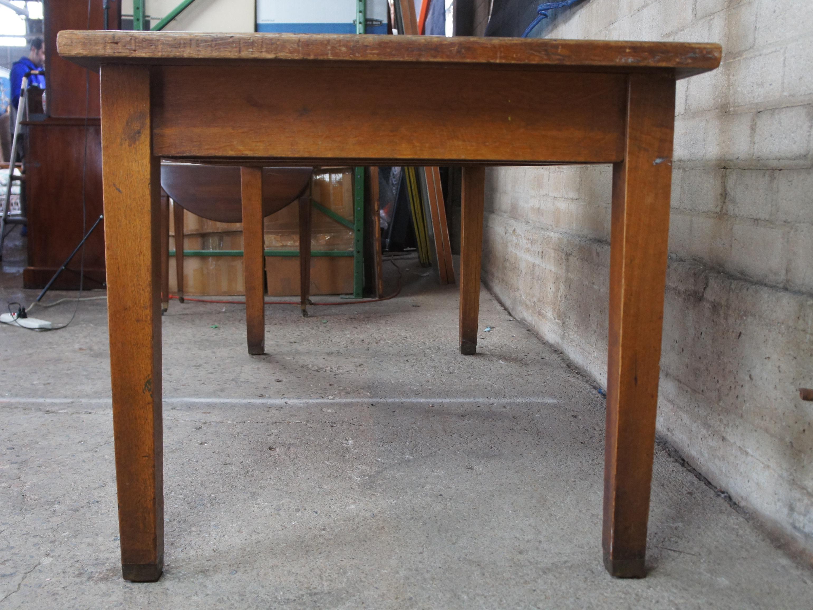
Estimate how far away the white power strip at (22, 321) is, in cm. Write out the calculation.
Opposite edges: (0, 316), (51, 327)
Actual size ≈ 21.0 cm
Size in pixels = √((51 - 0)² + (327 - 316)²) = 52 px
Focal length ≈ 720 px
Distance = focal length × actual size / size in pixels = 720 × 21.0 / 52 = 290.8 cm
